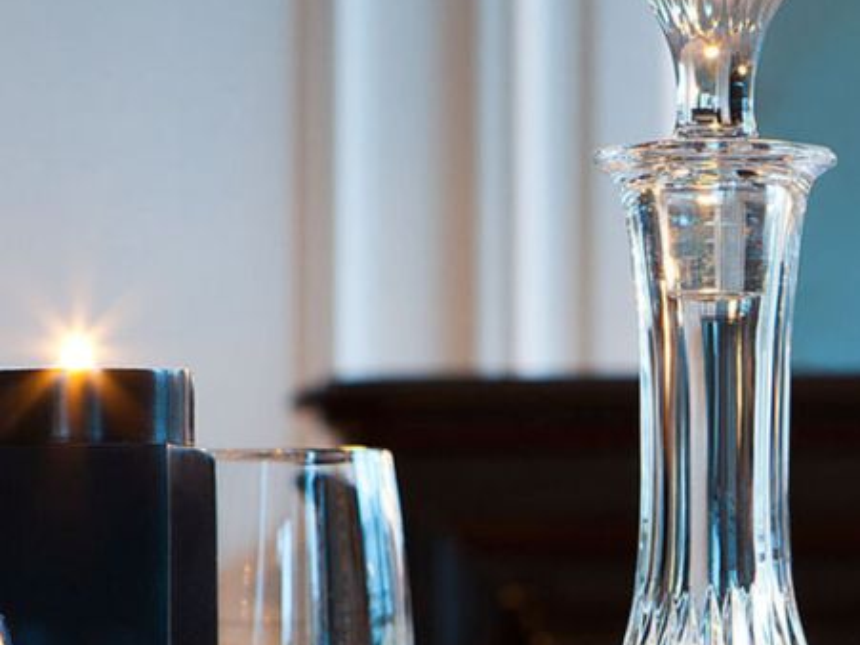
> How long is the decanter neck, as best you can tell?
roughly 0.096m
